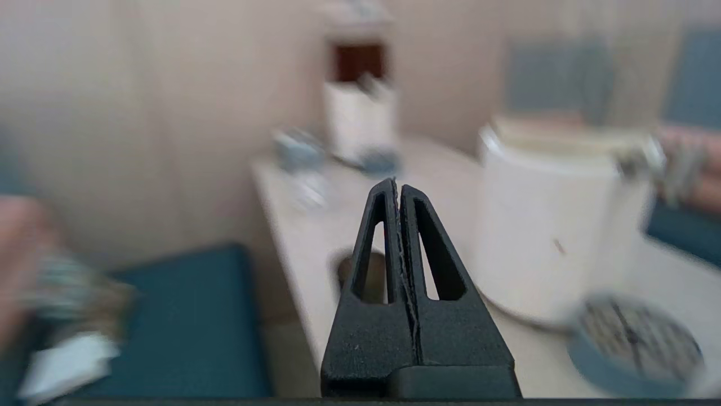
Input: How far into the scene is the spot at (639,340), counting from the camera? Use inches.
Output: 16.8
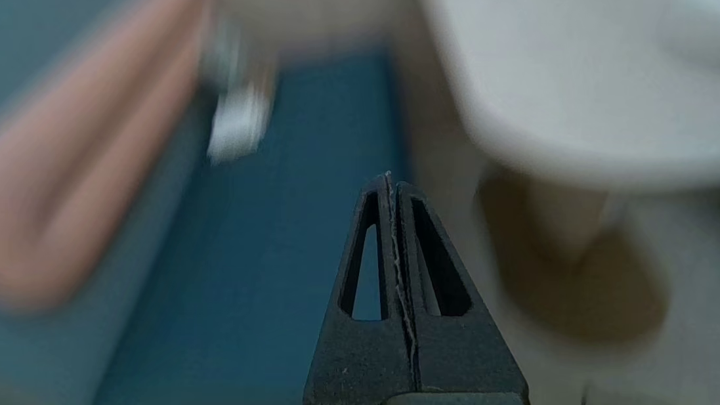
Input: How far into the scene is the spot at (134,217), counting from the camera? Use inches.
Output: 32.4
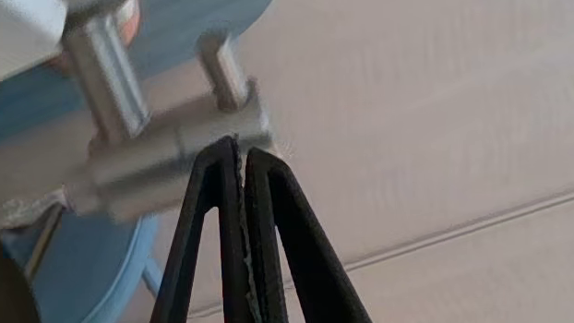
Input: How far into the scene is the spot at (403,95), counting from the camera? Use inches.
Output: 47.4
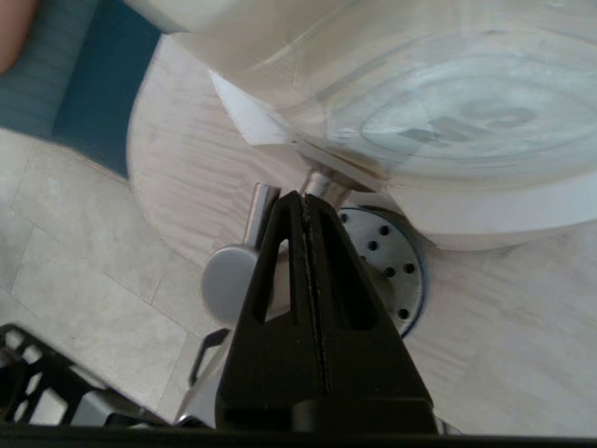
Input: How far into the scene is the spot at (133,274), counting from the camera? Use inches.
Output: 55.9
